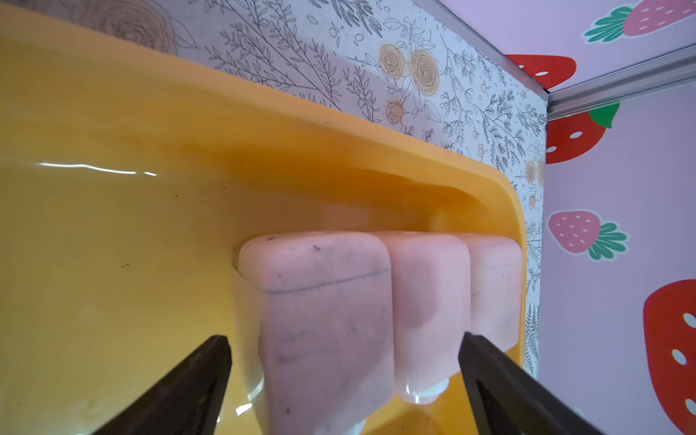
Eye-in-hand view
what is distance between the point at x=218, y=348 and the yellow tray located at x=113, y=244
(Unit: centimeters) Roughly 7.6 centimeters.
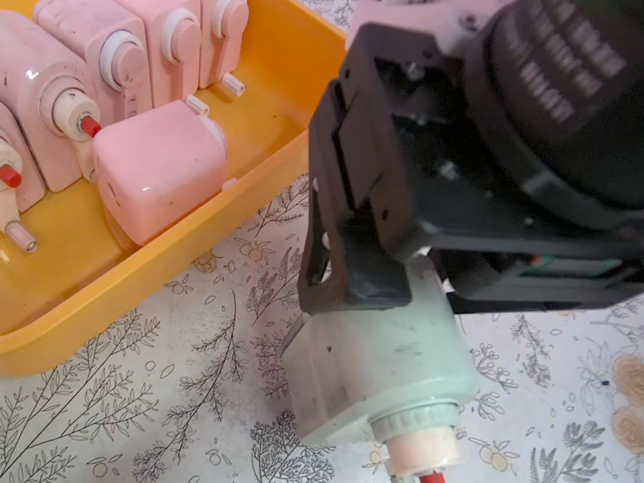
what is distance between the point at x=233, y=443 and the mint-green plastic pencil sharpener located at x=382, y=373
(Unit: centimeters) Roughly 12.8 centimeters.
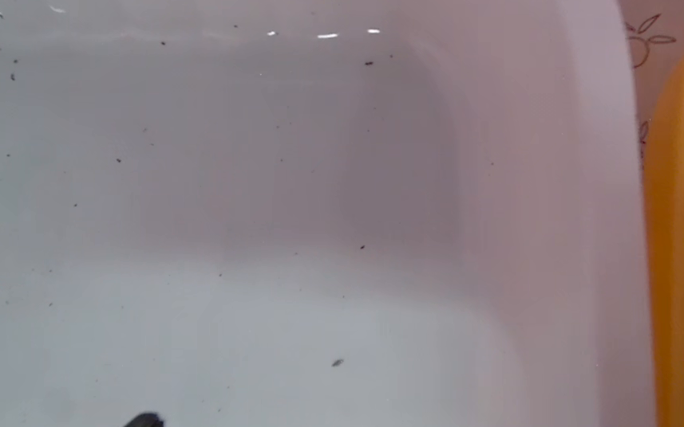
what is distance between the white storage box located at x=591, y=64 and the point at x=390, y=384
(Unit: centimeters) Roughly 10.2 centimeters.
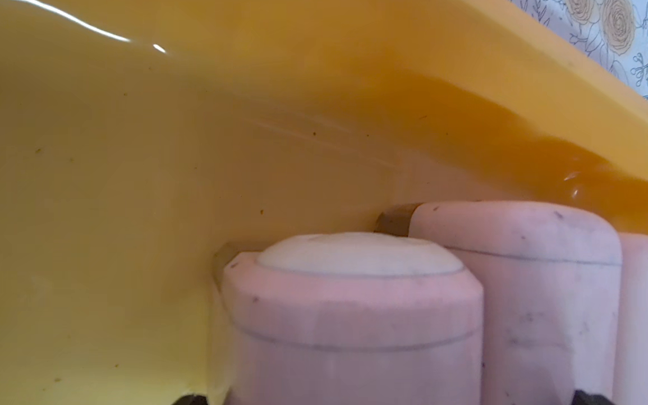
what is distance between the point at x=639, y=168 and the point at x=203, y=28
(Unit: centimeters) Roughly 18.7 centimeters.
